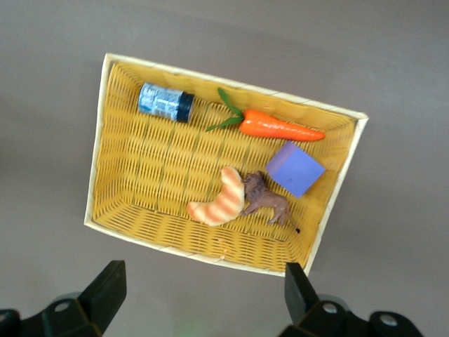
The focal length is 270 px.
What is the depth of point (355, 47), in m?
0.429
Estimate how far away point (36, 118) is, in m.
0.471
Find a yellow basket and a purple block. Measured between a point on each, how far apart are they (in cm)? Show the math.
Yellow basket: at (156, 164), depth ≈ 48.1 cm
Purple block: at (292, 168), depth ≈ 41.5 cm
Gap across the image ≈ 22.4 cm
Depth gap = 48.1 - 41.5 = 6.6 cm
Straight-line distance = √(gap across the image² + depth gap²) = √(22.4² + 6.6²) = 23.4 cm
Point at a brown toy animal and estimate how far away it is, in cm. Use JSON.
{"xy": [259, 196], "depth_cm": 45.9}
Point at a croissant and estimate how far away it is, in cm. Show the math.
Location: (225, 208)
Edge pixels: (201, 221), (241, 180)
Span in pixels = √((241 - 201)² + (221 - 180)²) = 57 px
Real span ≈ 10.1 cm
Distance = focal length × real span / span in pixels = 270 × 10.1 / 57 = 47.8 cm
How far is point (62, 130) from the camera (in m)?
0.475
